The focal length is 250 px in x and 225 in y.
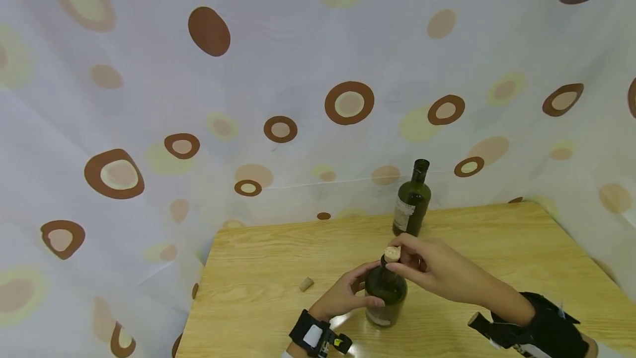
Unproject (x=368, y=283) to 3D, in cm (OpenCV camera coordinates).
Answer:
(10.1, 20.6, 44.1)

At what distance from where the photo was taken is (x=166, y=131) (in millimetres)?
521

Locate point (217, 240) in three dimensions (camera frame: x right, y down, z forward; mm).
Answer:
(-303, 215, 789)

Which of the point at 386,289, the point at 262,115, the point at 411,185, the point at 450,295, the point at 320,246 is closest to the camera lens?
the point at 450,295

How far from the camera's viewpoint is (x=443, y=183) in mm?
682

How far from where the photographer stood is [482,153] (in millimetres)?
605

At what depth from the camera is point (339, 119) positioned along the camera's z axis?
0.528 meters

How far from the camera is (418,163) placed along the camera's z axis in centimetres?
52.3

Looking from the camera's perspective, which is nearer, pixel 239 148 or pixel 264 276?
pixel 239 148

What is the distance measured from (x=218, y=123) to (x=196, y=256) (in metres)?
0.410

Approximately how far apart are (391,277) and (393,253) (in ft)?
0.252

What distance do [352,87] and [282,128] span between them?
0.177 metres

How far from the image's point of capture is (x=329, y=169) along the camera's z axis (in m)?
0.630

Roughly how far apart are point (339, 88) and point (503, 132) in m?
0.399

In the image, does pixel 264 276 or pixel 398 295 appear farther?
pixel 264 276

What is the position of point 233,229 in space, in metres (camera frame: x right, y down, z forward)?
(-0.258, 0.181, 0.806)

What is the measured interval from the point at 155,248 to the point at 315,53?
54.3 centimetres

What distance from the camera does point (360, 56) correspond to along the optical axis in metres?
0.434

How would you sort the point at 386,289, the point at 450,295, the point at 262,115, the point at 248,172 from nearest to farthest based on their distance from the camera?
1. the point at 450,295
2. the point at 386,289
3. the point at 262,115
4. the point at 248,172

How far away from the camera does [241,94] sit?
0.481m

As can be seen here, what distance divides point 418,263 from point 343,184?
33.2 centimetres

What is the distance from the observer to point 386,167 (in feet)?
2.042

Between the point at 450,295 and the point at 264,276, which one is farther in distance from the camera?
the point at 264,276
